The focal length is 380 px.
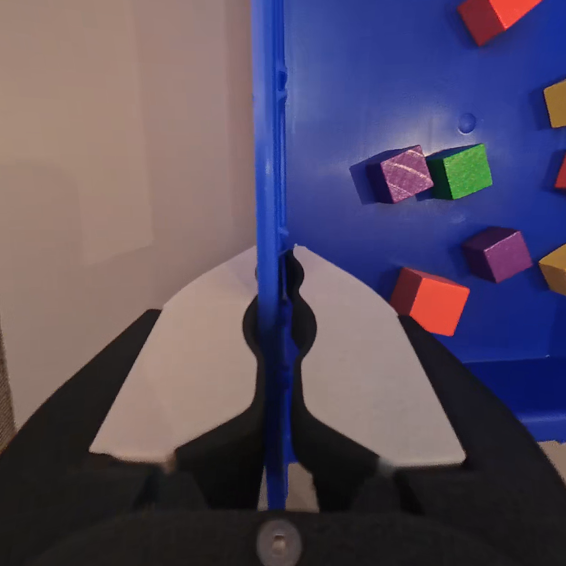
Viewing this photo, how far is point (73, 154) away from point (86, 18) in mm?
58

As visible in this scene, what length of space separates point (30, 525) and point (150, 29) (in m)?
0.19

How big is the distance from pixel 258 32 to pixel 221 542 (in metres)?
0.10

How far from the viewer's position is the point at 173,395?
0.07 m

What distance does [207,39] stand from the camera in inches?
6.76

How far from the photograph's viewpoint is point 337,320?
0.306 ft

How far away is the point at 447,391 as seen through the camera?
7.6cm

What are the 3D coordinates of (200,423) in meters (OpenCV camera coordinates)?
(-0.015, 0.025, 0.068)

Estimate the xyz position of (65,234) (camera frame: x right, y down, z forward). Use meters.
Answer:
(-0.105, -0.023, 0.185)

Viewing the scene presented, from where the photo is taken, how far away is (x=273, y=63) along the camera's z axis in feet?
0.29

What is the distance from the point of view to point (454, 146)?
19.0 centimetres

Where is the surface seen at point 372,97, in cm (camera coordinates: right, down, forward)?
(4.2, -8.8, 18.1)

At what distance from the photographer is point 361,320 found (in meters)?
0.09

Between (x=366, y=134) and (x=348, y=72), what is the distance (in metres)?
0.03

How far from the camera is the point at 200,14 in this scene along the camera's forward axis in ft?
0.56

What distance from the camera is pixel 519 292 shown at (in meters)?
0.21

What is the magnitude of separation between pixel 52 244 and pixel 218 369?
149 millimetres
